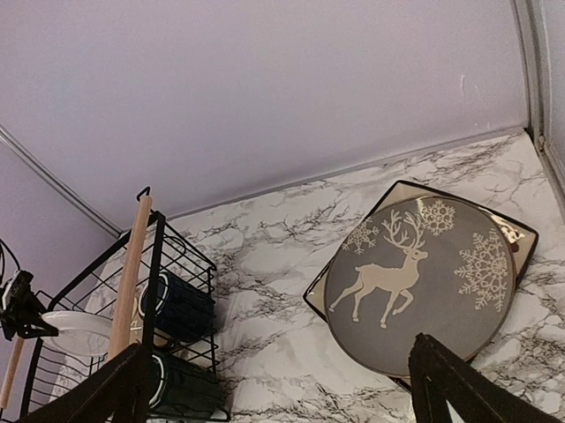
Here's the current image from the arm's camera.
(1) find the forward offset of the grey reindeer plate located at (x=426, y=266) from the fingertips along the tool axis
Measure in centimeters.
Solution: 18.1 cm or so.
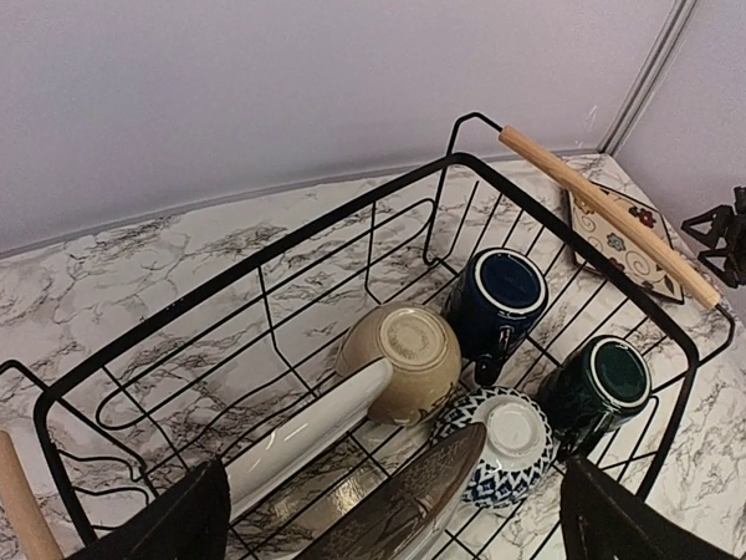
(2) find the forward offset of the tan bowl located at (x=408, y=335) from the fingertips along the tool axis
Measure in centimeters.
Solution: 22.9 cm or so.
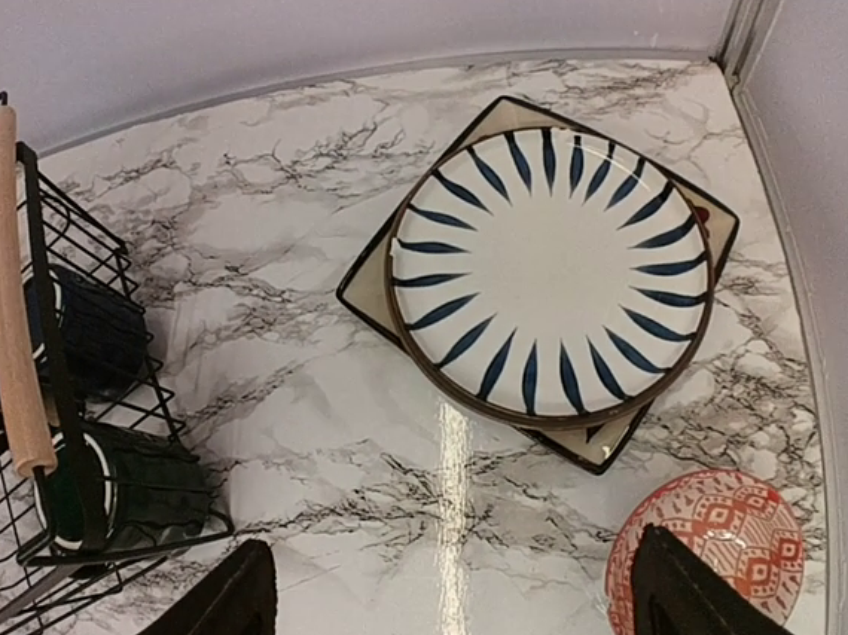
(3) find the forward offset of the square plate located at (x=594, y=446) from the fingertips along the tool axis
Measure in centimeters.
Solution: 16.1 cm or so.
